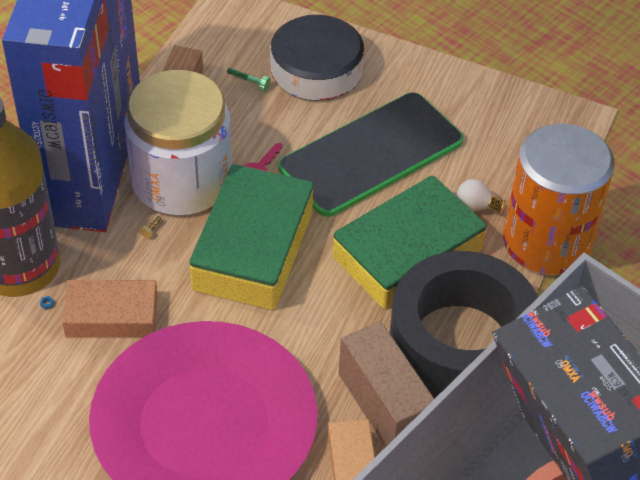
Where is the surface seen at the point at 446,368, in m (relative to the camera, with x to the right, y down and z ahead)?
(0.094, 0.095, 1.041)

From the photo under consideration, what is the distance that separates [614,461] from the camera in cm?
79.1

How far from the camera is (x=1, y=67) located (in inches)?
51.04

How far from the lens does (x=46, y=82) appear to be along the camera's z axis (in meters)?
1.042

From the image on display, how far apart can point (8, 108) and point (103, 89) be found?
194mm

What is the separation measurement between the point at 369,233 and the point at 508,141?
0.618 feet

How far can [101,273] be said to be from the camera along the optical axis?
1146mm

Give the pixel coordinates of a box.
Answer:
(381, 380)

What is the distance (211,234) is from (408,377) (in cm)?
20.8

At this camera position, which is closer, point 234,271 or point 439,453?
point 439,453

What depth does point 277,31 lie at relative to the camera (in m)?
1.284

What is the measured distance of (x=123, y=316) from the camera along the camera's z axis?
1.095m

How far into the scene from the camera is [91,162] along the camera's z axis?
1.106m

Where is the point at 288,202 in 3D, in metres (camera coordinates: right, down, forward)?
(-0.026, -0.031, 1.149)

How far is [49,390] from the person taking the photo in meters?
1.074

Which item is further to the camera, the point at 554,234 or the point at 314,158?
the point at 314,158

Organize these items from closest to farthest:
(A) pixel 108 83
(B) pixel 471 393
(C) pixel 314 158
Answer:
(B) pixel 471 393
(A) pixel 108 83
(C) pixel 314 158

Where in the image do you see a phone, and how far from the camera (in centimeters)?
(372,152), 122.7 centimeters

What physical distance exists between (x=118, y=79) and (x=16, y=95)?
0.392ft
